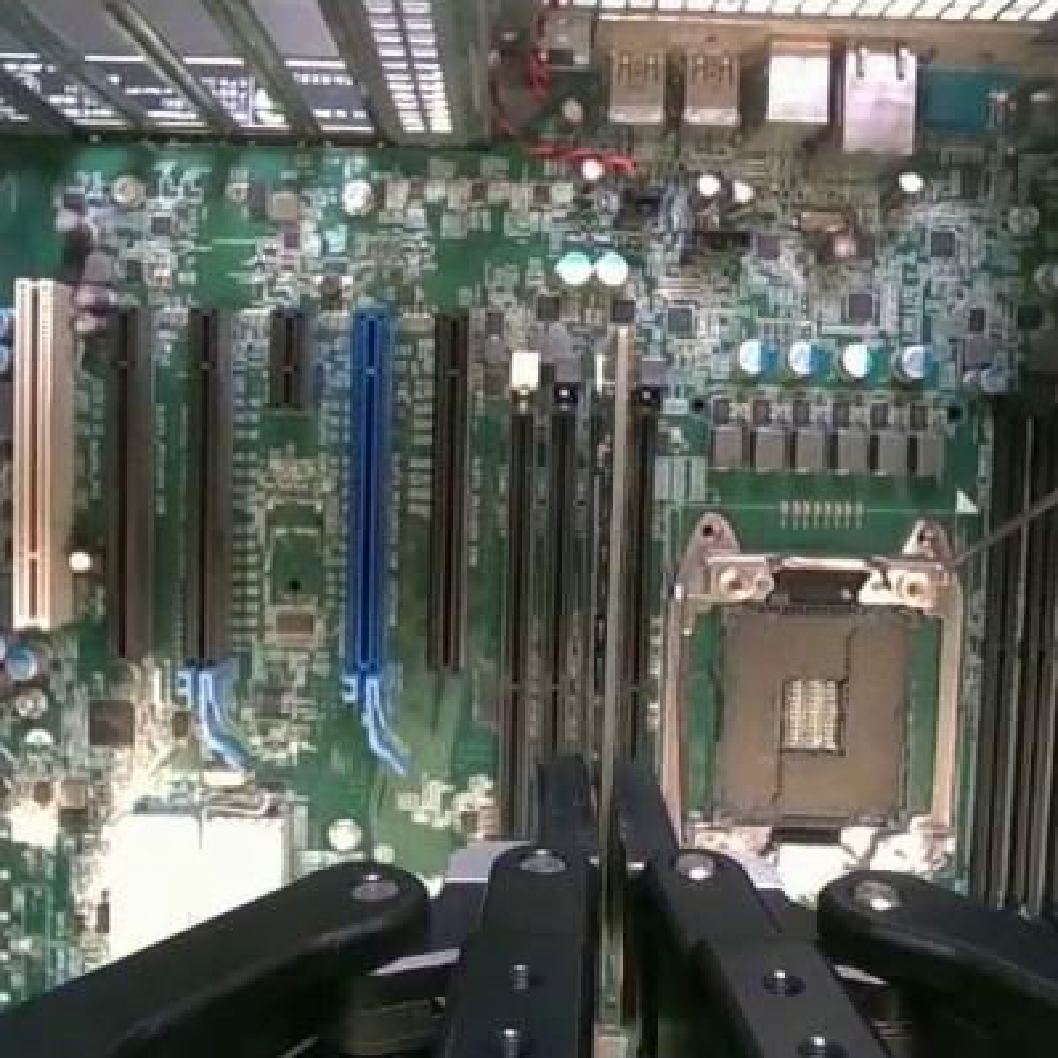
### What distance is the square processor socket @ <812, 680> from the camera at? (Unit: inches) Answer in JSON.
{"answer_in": 10.6}

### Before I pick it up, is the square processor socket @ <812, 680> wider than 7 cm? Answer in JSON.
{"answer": false}

